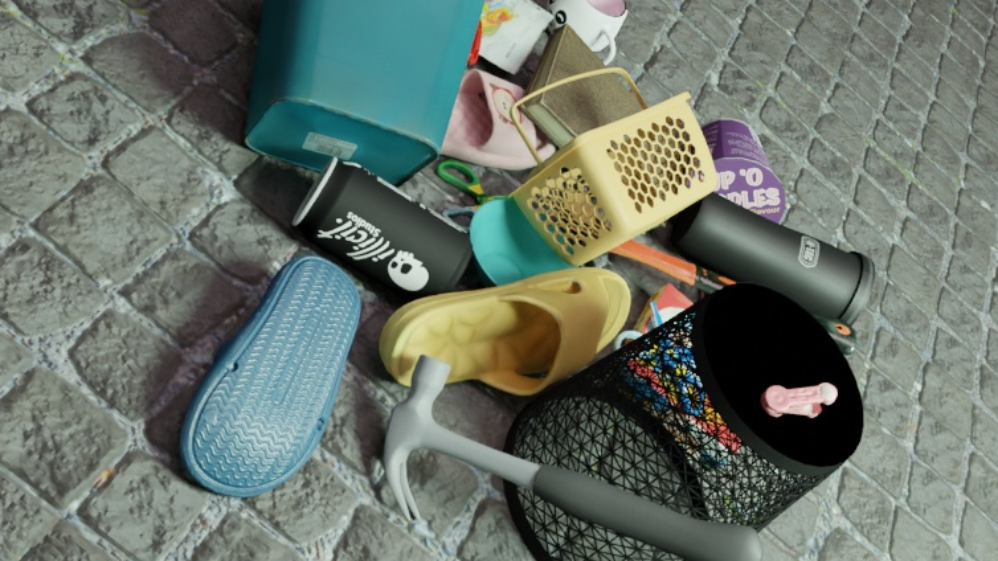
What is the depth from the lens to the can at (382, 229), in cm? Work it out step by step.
Opposite edges: (309, 191), (462, 284)
Physical span parallel to the image plane ≈ 15.8 cm
Span in pixels = √((462 - 309)² + (284 - 191)²) = 179 px
Focal length ≈ 1210 px
Distance = focal length × physical span / span in pixels = 1210 × 15.8 / 179 = 106.8 cm
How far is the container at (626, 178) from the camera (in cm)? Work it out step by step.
Opposite edges: (530, 223), (702, 132)
Physical span parallel to the image plane ≈ 19.0 cm
Span in pixels = √((702 - 530)² + (223 - 132)²) = 195 px
Distance = focal length × physical span / span in pixels = 1210 × 19.0 / 195 = 117.9 cm
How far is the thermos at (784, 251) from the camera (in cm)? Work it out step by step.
Opposite edges: (672, 218), (868, 301)
Physical span parallel to the image plane ≈ 23.4 cm
Span in pixels = √((868 - 672)² + (301 - 218)²) = 213 px
Distance = focal length × physical span / span in pixels = 1210 × 23.4 / 213 = 132.9 cm
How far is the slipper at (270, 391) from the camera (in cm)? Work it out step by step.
Opposite edges: (345, 272), (212, 492)
Physical span parallel to the image plane ≈ 20.1 cm
Span in pixels = √((345 - 212)² + (492 - 272)²) = 257 px
Distance = focal length × physical span / span in pixels = 1210 × 20.1 / 257 = 94.6 cm
